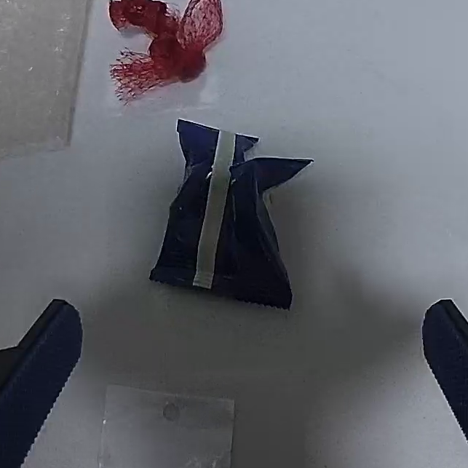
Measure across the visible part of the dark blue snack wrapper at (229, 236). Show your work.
Actual span ≈ 8.1 cm
Edges: (219, 297), (248, 136)
Span in the image = √((248 - 219)² + (297 - 136)²) = 164 px
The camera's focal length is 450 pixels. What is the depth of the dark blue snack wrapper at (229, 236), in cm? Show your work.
Depth = focal length · actual span / span in the image = 450 · 8.1 / 164 = 22.2 cm
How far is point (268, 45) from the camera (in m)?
0.29
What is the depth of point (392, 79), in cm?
28.5
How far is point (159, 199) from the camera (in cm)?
23.5
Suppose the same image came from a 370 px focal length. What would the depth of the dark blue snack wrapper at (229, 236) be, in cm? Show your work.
Depth = focal length · actual span / span in the image = 370 · 8.1 / 164 = 18.3 cm
